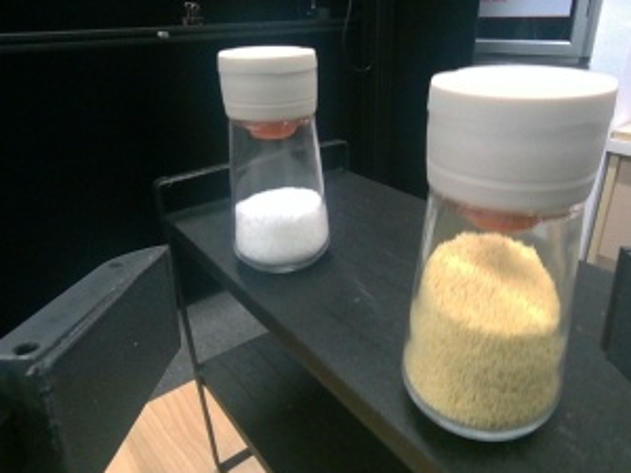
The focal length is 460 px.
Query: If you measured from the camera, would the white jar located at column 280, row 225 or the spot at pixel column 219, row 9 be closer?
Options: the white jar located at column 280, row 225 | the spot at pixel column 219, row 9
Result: the white jar located at column 280, row 225
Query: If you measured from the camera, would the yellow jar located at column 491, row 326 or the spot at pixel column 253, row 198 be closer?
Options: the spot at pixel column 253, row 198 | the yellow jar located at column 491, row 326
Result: the yellow jar located at column 491, row 326
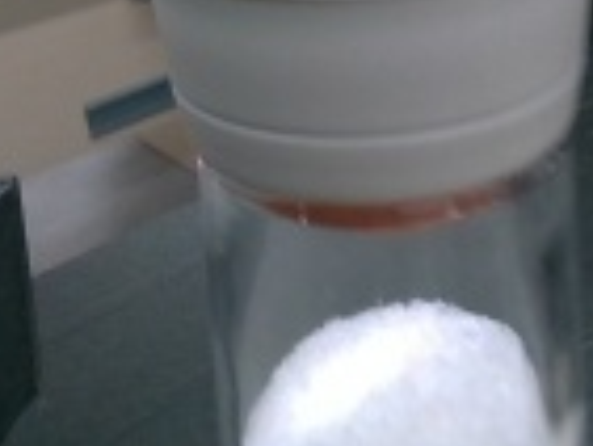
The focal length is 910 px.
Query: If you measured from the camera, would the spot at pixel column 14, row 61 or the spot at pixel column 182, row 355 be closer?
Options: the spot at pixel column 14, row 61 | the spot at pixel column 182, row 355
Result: the spot at pixel column 182, row 355
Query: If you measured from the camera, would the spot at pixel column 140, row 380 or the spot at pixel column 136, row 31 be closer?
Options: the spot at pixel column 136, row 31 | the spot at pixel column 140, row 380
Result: the spot at pixel column 140, row 380
